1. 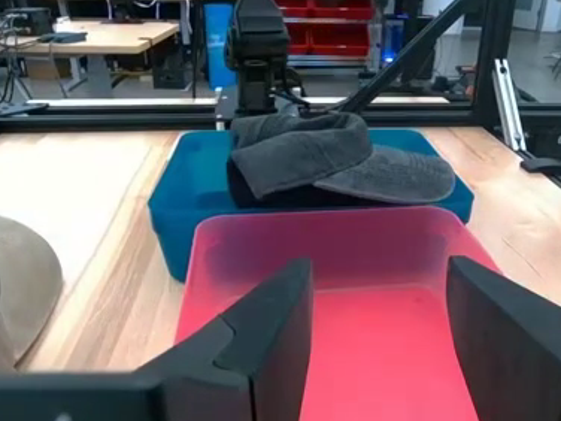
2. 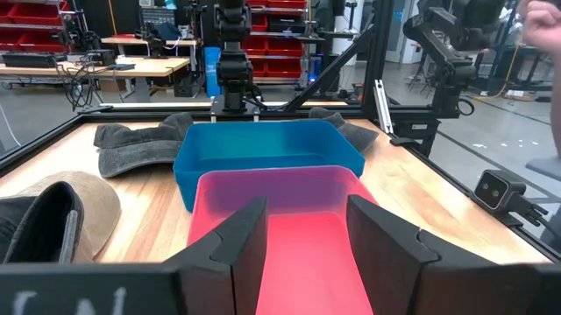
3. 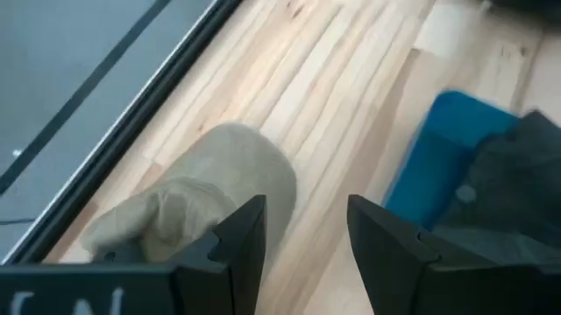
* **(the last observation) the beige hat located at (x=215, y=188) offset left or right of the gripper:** 2.9 in to the left
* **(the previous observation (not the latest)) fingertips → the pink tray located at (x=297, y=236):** 9.7 in
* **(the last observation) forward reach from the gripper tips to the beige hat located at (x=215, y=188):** 5.8 in
